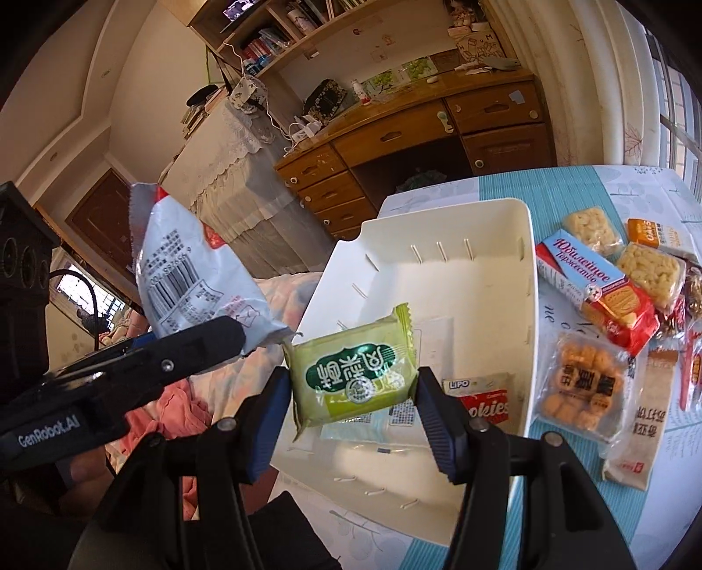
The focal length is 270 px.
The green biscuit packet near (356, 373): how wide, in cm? That'd be about 3.7 cm.
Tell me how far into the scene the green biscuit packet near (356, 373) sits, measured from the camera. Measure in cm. Approximately 11.0 cm.
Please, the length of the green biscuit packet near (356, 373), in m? It measures roughly 0.055 m.
